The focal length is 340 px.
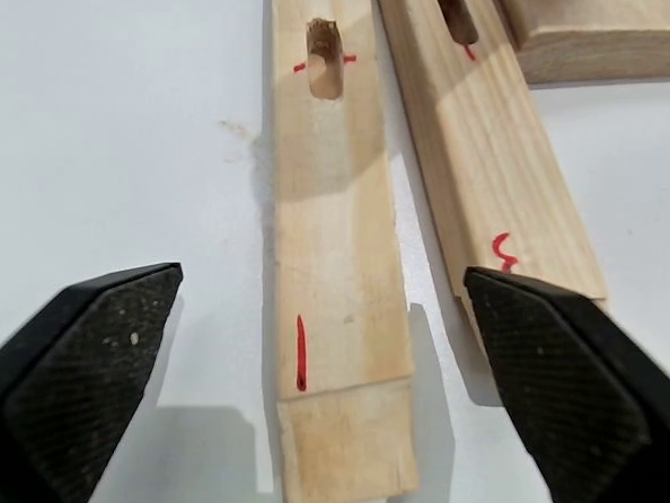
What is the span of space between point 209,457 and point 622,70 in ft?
0.725

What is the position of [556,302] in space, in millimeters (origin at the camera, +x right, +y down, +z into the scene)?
(42, 10, 66)

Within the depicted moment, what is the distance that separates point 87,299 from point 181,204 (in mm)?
69

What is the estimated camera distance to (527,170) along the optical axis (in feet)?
0.385

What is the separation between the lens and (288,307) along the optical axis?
95 mm

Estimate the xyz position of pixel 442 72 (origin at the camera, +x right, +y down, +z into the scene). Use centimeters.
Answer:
(3.9, -6.5, 12.8)

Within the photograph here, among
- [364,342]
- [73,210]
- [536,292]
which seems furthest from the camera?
[73,210]

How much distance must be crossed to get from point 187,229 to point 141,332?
0.177 feet

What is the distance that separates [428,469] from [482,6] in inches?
6.67

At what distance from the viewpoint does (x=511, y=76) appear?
0.131 meters

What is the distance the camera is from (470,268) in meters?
0.090

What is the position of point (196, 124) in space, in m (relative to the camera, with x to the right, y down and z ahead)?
(-0.056, -0.051, 0.138)

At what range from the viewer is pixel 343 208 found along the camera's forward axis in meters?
0.107

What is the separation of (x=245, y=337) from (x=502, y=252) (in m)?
0.086

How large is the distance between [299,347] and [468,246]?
6.2cm

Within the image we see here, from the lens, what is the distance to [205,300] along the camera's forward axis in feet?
0.376

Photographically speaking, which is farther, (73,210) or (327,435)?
(73,210)

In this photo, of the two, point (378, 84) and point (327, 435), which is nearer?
point (327, 435)

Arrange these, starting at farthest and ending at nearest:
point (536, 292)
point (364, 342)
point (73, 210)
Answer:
1. point (73, 210)
2. point (364, 342)
3. point (536, 292)

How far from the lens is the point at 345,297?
97 millimetres

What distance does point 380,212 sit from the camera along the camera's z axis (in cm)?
10.7

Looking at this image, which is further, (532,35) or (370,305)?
(532,35)

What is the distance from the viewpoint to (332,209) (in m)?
0.106
